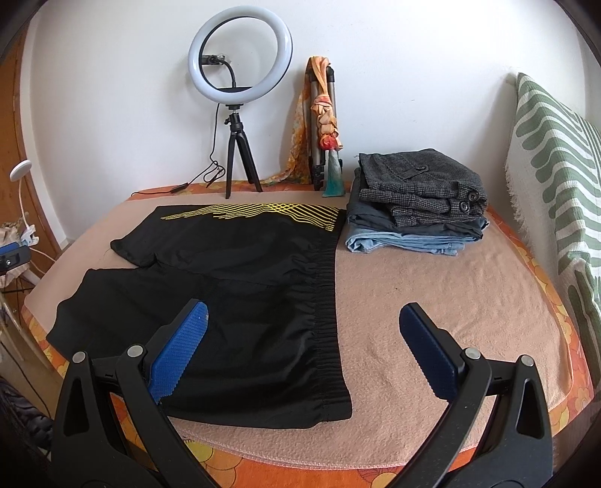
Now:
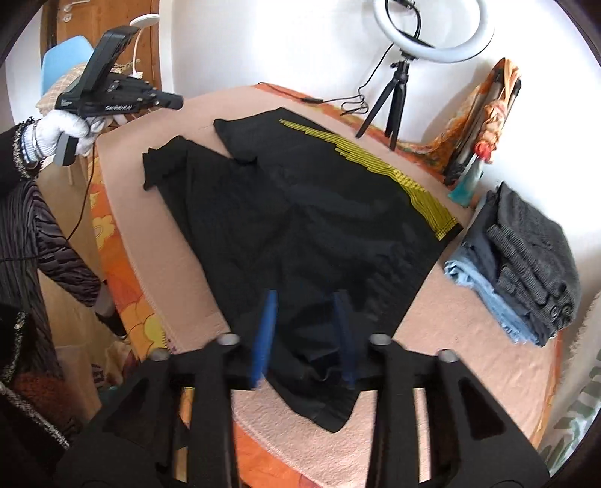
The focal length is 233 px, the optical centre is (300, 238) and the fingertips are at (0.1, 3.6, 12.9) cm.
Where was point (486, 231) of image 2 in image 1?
[360, 197]
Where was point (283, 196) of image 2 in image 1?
[188, 272]
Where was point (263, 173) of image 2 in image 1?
[166, 264]
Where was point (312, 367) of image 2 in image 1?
[290, 382]
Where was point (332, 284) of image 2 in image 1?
[262, 313]
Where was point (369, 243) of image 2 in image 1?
[273, 268]
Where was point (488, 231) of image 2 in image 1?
[360, 195]
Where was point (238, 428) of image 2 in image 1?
[270, 465]
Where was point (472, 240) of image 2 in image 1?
[352, 212]
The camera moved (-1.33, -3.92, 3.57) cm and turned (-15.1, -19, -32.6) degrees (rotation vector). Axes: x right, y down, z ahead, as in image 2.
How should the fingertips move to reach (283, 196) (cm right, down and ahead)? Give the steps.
In image 1: (188, 272)
Lens distortion: small
Without the rotation = (188, 272) rotated by (15.1, 19, 32.6) degrees = (284, 172)
Disparity in y = 172 - 196 = -24 px
Pixels from centre = 172 - 238 = -66 px
Depth = (focal length * move down - pixels from centre * move ahead) / disparity = (233 * (-3.92) - (-66) * 3.57) / (-24) = (-913.36 - (-235.62)) / (-24) = -677.74 / (-24) = 28.2 cm
Right of the camera = (x - centre x) * depth / focal length = (283 - 300) * 28.2 / 233 = -2.1 cm
Down from the camera = (y - centre y) * depth / focal length = (196 - 238) * 28.2 / 233 = -5.1 cm
From the fingertips = (right, down, depth) - fingertips = (-2.1, -5.1, 28.2) - (0.1, 3.6, 12.9) = (-2.2, -8.7, 15.3) cm
Would closing now pinch that exact spot? no
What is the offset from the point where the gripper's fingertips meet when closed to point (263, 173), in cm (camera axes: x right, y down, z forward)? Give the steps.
In image 1: (166, 264)
Lens distortion: too large to triangulate
Depth ~ 28.4 cm
Right of the camera ~ -4.7 cm
Down from the camera ~ -8.1 cm
From the fingertips = (right, down, depth) - fingertips = (-4.7, -8.1, 28.4) - (0.1, 3.6, 12.9) = (-4.8, -11.7, 15.5) cm
Would closing now pinch that exact spot? no
